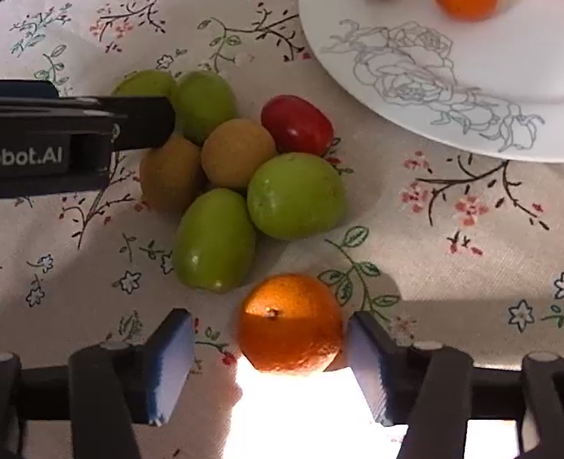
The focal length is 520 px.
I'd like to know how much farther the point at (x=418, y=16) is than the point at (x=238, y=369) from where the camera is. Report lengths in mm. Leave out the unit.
42
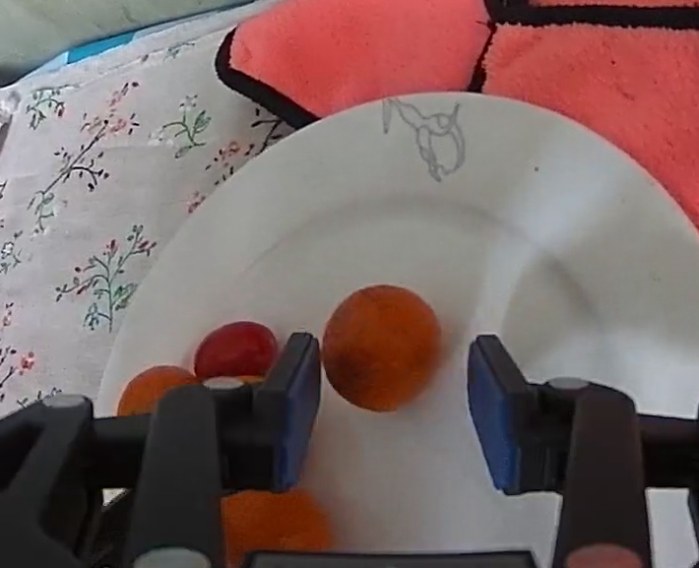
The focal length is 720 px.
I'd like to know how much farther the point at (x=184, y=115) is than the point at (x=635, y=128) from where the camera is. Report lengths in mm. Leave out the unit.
144
